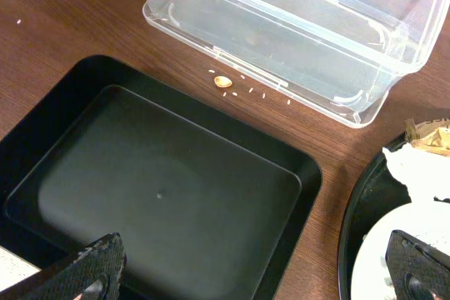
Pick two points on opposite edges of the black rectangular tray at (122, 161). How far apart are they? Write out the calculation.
Real size ≈ 27.2 cm
Edges: (12, 131), (286, 266)
Size in the image = sqrt((286 - 12)^2 + (266 - 131)^2) = 305 px
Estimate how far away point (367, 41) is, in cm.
36.6
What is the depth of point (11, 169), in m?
0.251
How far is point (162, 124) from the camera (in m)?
0.297
